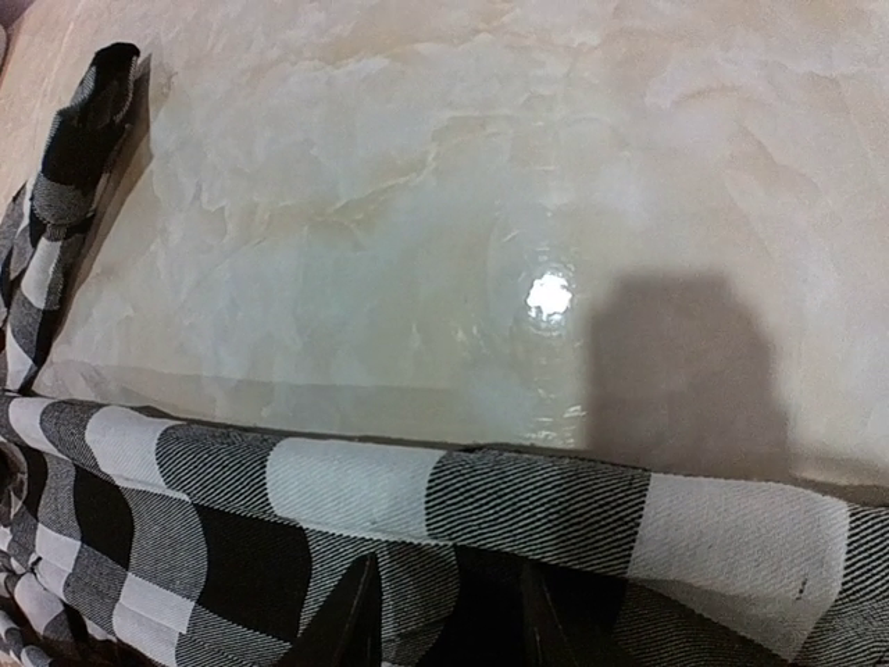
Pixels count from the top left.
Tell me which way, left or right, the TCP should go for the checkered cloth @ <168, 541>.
Pretty sure it's left.
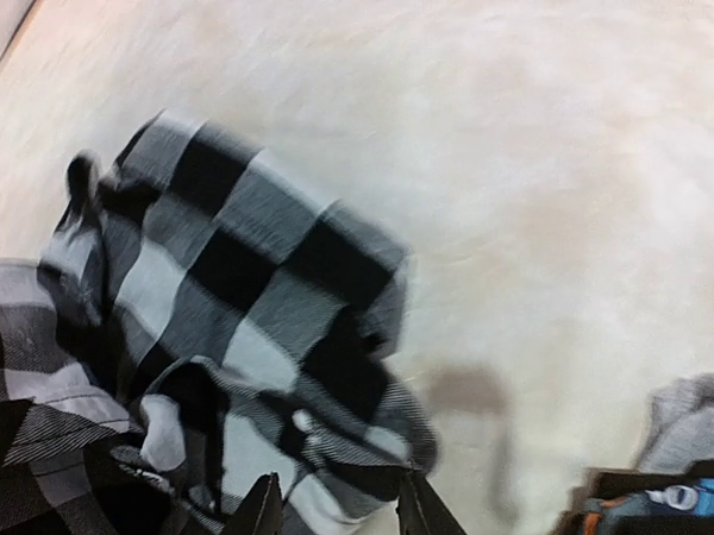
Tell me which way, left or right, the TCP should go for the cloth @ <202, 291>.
Pretty sure it's left.
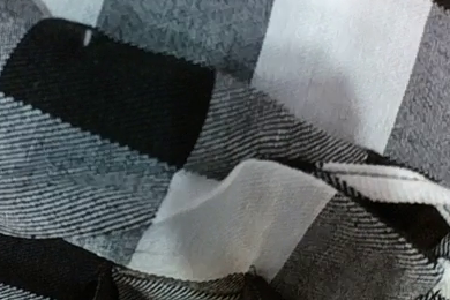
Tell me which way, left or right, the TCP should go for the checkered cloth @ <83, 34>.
Pretty sure it's left.
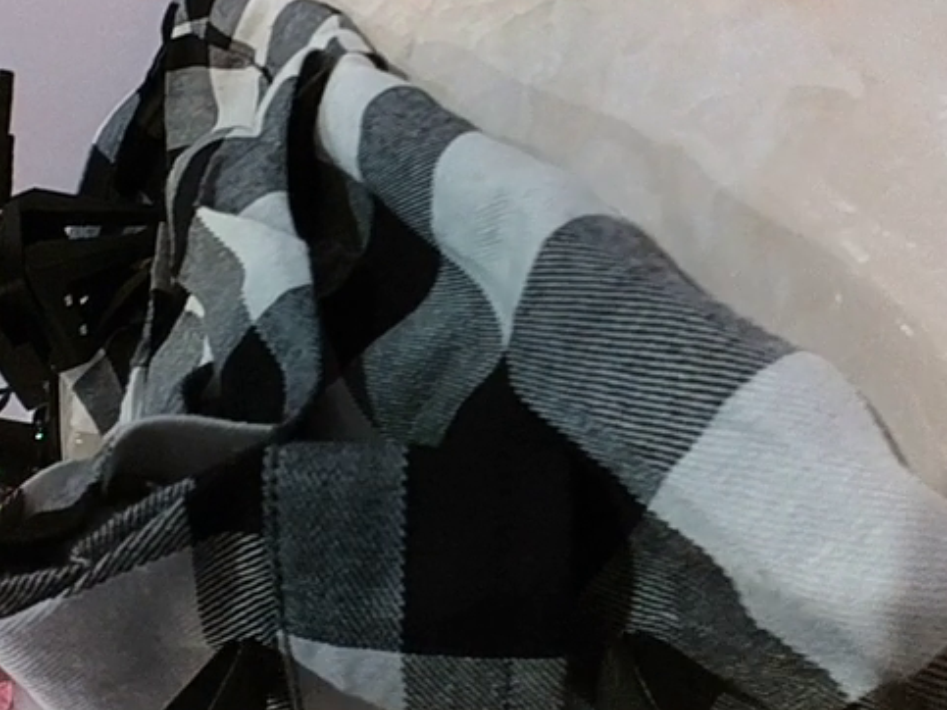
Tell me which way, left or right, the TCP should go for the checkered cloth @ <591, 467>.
Pretty sure it's right.
